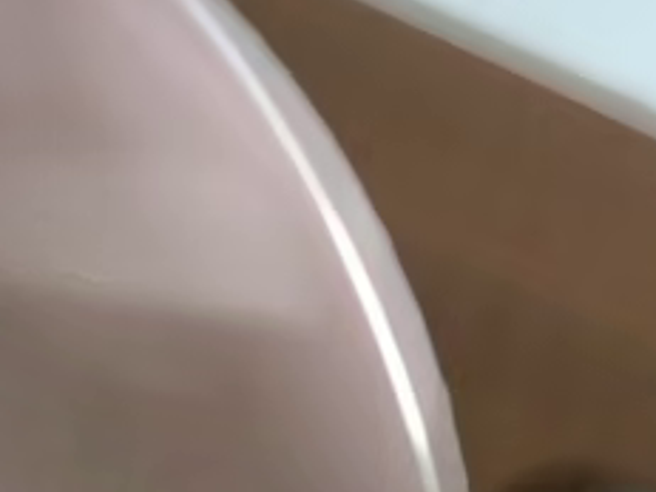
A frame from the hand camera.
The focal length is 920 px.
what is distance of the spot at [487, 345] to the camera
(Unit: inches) 14.5in
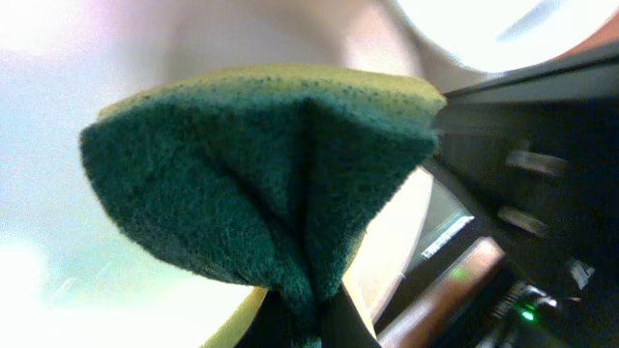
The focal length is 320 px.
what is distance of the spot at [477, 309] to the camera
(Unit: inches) 10.6in
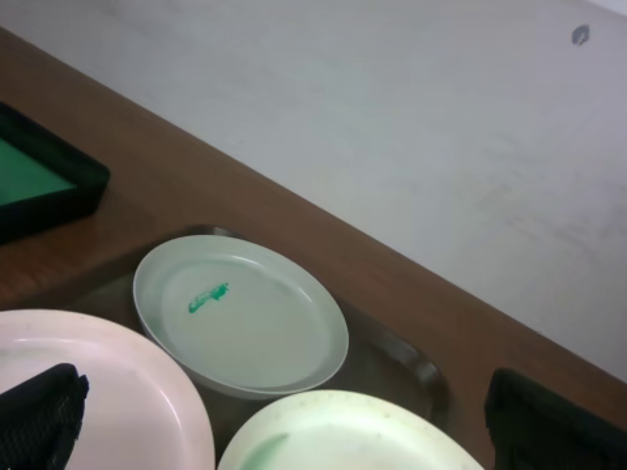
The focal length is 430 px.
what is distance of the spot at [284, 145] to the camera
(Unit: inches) 26.2in
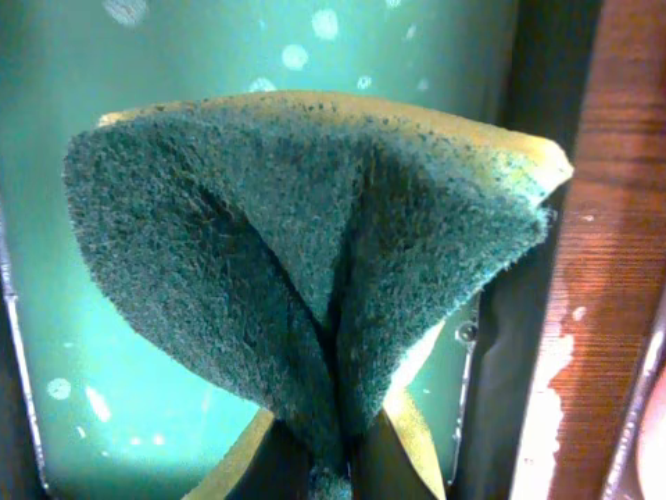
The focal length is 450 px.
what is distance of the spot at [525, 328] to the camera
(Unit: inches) 5.6in
